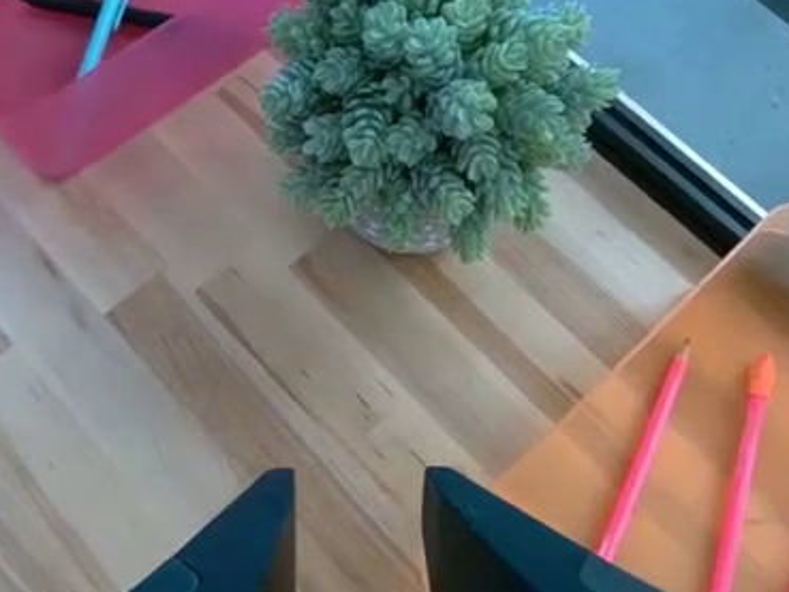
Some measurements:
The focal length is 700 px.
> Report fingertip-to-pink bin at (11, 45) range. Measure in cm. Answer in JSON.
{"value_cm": 42}
